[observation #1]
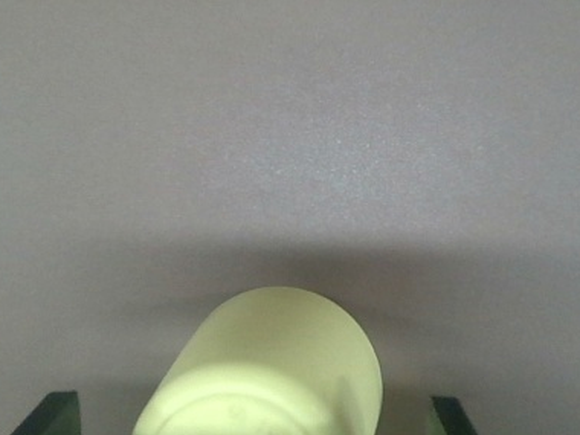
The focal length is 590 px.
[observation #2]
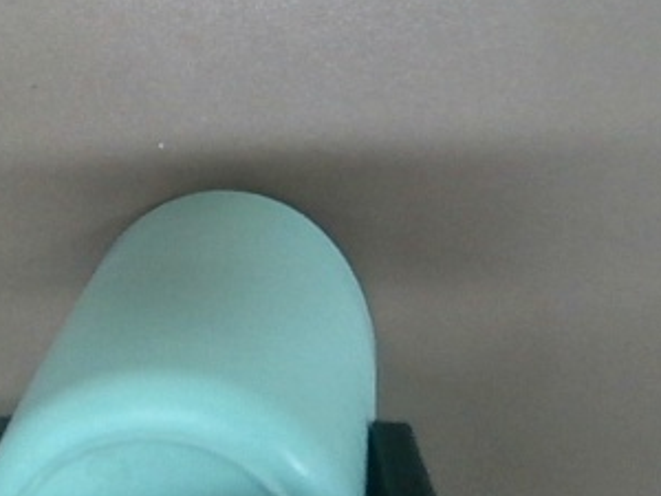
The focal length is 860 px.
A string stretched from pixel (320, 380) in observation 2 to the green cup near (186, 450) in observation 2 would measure 0.028 m.
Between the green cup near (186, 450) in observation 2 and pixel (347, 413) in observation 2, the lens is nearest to the green cup near (186, 450) in observation 2.
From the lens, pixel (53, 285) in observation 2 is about 0.195 m away.
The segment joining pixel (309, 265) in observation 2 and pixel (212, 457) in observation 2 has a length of 0.060 m.
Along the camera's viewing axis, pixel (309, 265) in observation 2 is 0.174 m out.
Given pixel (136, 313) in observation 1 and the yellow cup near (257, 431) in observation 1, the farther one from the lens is pixel (136, 313) in observation 1.
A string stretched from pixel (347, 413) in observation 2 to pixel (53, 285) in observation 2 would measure 0.087 m.
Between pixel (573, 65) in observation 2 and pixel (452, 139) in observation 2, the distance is 0.031 m.
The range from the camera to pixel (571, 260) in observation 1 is 0.212 m.
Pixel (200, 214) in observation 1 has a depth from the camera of 0.227 m.
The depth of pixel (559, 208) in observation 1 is 0.213 m.
